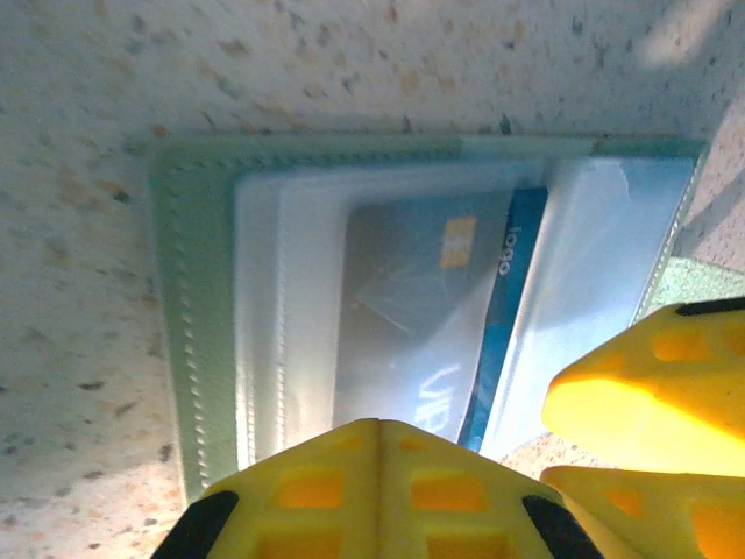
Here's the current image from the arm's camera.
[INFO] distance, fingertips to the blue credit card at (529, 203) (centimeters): 7
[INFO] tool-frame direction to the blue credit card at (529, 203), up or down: up
